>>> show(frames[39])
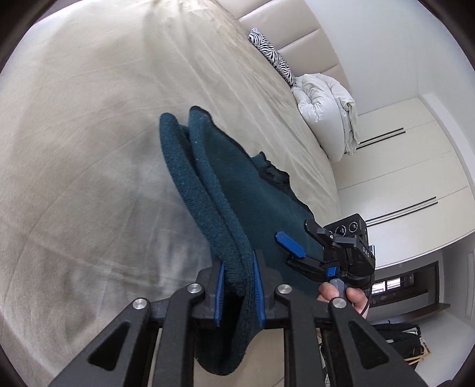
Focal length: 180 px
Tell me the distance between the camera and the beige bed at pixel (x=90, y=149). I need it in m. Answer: approximately 0.106 m
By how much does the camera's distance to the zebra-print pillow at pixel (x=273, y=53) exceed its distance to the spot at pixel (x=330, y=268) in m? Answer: approximately 0.758 m
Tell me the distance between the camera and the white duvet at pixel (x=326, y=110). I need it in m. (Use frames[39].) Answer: approximately 1.009 m
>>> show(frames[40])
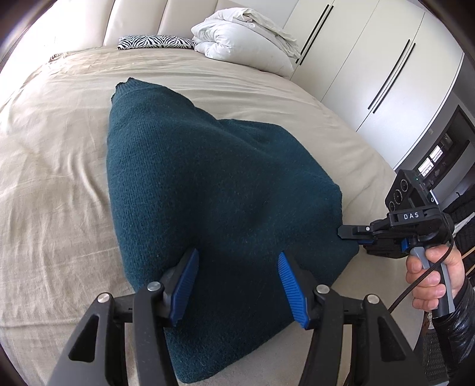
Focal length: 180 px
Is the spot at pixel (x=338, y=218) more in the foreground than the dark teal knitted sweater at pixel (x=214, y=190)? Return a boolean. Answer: false
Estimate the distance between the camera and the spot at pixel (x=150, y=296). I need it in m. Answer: approximately 0.066 m
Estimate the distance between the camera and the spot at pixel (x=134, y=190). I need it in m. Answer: approximately 0.109 m
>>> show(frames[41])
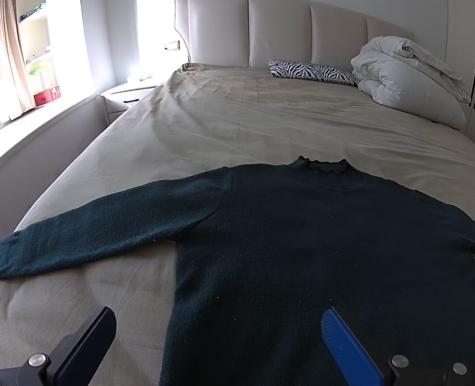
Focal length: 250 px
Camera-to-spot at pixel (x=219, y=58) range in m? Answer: approximately 1.664 m
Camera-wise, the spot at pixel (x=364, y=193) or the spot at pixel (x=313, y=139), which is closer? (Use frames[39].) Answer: the spot at pixel (x=313, y=139)
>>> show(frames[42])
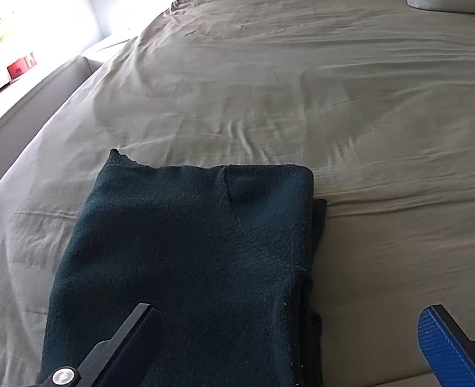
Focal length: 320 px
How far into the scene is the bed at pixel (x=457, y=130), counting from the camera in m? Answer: approximately 0.385 m
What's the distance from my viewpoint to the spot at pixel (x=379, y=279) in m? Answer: approximately 0.256 m
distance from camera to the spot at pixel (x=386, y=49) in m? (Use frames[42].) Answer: approximately 0.638 m
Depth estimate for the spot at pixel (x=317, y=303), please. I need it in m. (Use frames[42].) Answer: approximately 0.255 m
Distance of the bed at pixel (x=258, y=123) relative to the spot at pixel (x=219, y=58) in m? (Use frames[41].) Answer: approximately 1.297 m
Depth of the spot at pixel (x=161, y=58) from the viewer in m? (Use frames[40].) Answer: approximately 0.591 m
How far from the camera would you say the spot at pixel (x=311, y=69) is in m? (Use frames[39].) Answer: approximately 1.290 m
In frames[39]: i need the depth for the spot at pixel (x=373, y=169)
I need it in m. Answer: approximately 1.711 m
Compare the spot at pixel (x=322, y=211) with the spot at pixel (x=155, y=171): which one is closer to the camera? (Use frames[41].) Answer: the spot at pixel (x=322, y=211)
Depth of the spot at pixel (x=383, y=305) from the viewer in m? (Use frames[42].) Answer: approximately 0.237 m
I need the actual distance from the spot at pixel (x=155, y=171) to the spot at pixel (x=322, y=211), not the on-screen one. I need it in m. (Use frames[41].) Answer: approximately 0.299 m
